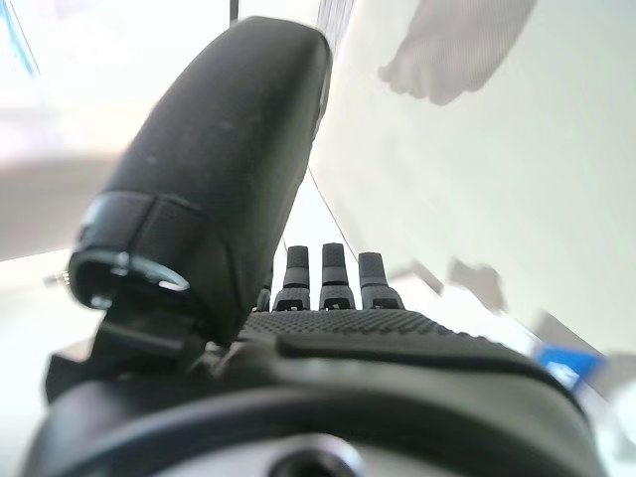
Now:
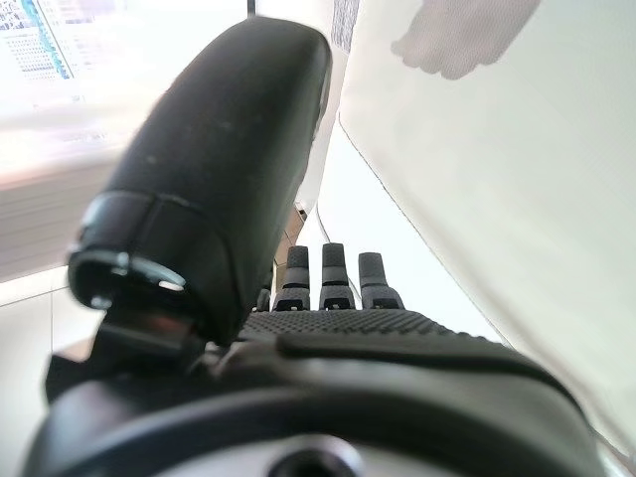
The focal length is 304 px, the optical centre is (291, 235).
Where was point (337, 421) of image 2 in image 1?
on the gripper
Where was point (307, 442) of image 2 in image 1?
moved
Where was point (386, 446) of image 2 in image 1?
on the gripper
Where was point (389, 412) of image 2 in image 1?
on the gripper
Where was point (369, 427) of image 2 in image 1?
on the gripper
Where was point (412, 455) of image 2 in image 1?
on the gripper
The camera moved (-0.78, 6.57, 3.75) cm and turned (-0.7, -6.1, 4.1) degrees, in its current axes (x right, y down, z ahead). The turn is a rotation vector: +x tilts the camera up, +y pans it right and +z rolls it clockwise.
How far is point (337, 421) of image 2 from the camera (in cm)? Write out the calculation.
Same point in image 1: it moves with the camera, so can't triangulate
Estimated depth: about 5.0 cm
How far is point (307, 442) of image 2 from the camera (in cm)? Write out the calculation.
Same point in image 1: it moved, so can't triangulate
Estimated depth: about 5.0 cm
